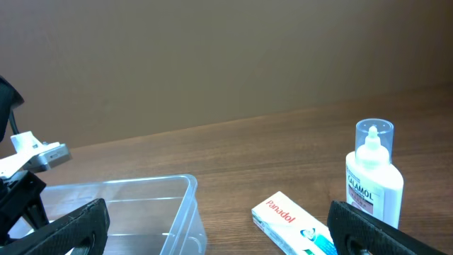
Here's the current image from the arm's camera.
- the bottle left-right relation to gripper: Right
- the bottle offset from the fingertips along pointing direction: 100 mm
